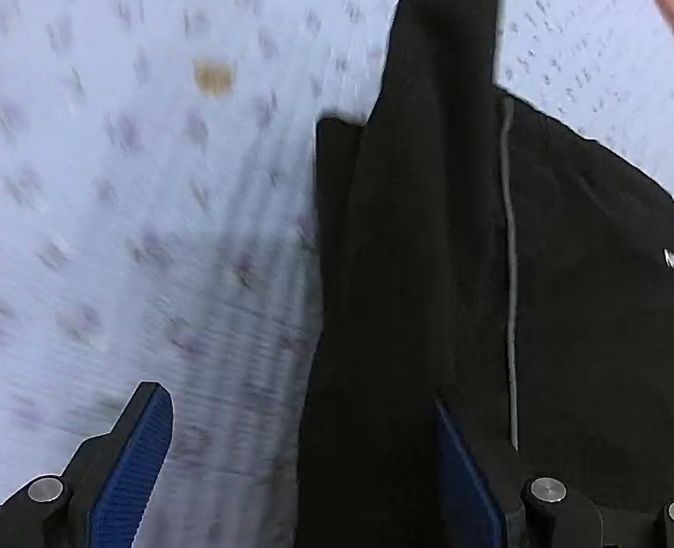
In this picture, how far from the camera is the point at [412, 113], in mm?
146mm
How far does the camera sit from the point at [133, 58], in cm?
18.7cm
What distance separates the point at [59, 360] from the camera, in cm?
15.1cm
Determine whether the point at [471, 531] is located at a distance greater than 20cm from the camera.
nope
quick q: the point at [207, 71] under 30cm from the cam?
yep
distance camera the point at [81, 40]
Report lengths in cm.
17.5cm
